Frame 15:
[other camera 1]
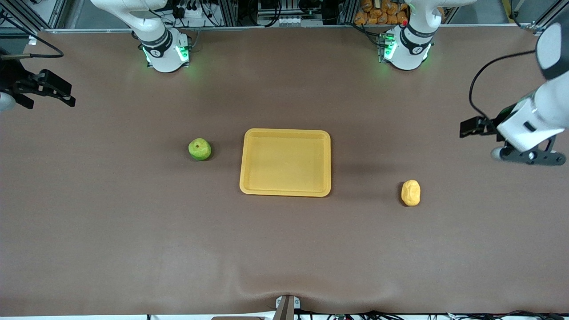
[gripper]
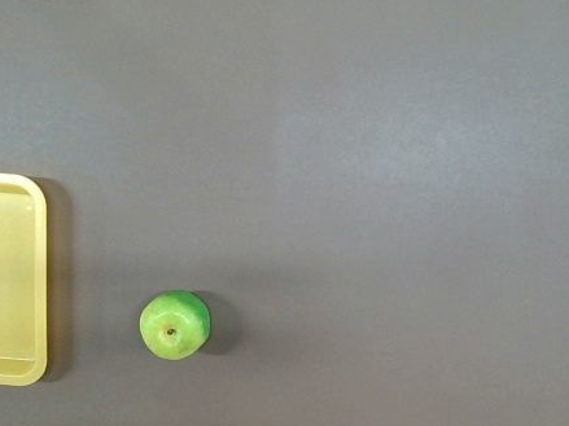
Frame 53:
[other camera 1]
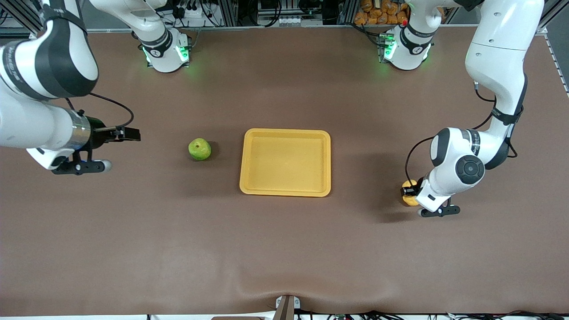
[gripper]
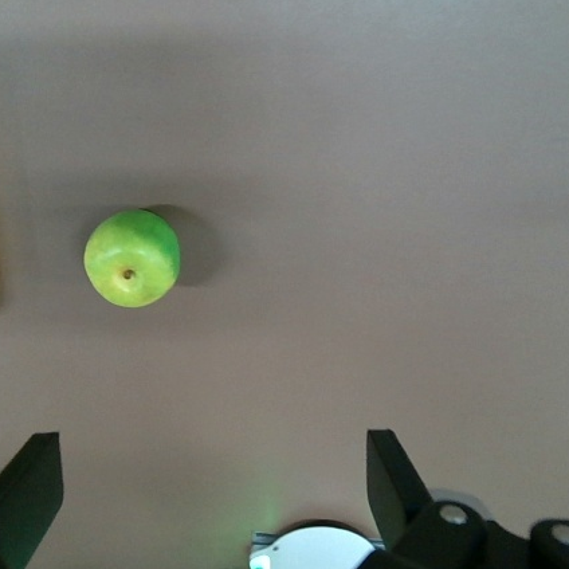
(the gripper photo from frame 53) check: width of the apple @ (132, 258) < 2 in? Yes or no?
no
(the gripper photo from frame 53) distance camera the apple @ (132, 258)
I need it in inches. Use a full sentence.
From the lens, the apple @ (132, 258) is about 16.5 in away.
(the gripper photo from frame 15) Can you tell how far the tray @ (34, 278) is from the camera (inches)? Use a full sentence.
The distance from the camera to the tray @ (34, 278) is 23.9 in.
